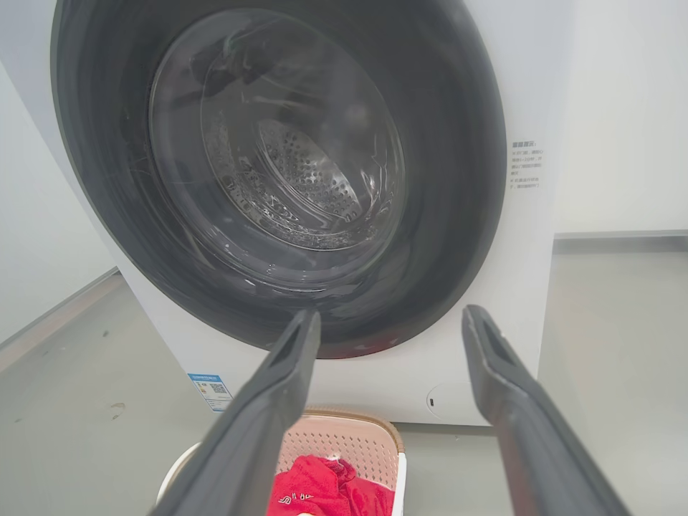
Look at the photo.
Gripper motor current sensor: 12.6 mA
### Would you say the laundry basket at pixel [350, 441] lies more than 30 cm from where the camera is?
Yep.

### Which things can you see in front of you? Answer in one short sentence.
I can see a front-loading washing machine, a basket with clothing in it, the floor, the walls and my two gripper fingers.

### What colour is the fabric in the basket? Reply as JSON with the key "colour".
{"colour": "red"}

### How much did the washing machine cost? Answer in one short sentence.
I can't tell from the photo what the washing machine cost.

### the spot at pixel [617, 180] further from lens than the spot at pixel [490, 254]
Yep.

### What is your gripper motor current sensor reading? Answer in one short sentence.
My gripper motor current sensor reads 12.6 mA.

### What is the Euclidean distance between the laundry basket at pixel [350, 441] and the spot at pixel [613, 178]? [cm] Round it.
83

